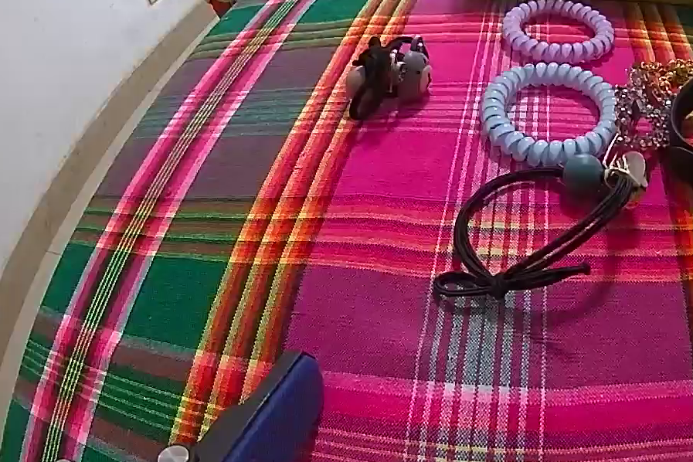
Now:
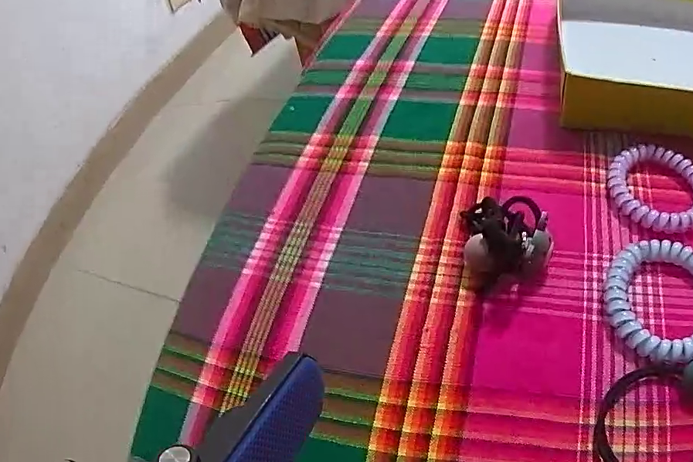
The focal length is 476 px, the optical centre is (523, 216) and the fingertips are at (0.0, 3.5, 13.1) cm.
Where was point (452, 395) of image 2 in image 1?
[314, 205]
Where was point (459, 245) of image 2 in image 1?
[346, 86]
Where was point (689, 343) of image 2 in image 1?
[570, 143]
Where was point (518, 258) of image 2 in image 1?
[392, 79]
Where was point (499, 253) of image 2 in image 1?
[376, 78]
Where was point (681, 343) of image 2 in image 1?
[560, 143]
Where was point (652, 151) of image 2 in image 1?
[552, 3]
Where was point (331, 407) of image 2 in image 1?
[204, 229]
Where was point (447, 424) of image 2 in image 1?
[304, 231]
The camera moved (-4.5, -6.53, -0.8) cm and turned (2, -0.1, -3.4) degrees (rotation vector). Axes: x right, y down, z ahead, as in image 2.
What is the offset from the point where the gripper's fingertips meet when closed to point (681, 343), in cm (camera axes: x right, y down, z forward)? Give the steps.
In image 1: (560, 143)
Lens distortion: small
Without the rotation = (560, 143) rotated by (-2, 0.1, 3.4) degrees = (564, 162)
Disparity in y = 162 - 343 = -181 px
Pixels from centre = 162 - 216 = -54 px
Depth = (focal length * move down - pixels from centre * move ahead) / disparity = (476 * (-6.53) - (-54) * (-0.8)) / (-181) = (-3108.28 - 43.2) / (-181) = -3151.48 / (-181) = 17.4 cm
Right of the camera ~ 6.2 cm
Down from the camera ~ 5.0 cm
Offset = (right, down, depth) - fingertips = (6.2, 5.0, 17.4) - (0.0, 3.5, 13.1) = (6.2, 1.5, 4.3) cm
If I closed now, would that point be between the fingertips? no
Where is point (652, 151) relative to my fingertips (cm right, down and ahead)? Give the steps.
In image 1: (552, 3)
Lens distortion: too large to triangulate
Depth by eye ~ 23.4 cm
Right of the camera ~ 6.6 cm
Down from the camera ~ -3.3 cm
Offset = (right, down, depth) - fingertips = (6.6, -3.3, 23.4) - (0.0, 3.5, 13.1) = (6.6, -6.8, 10.3) cm
If I closed now, would that point be between the fingertips? no
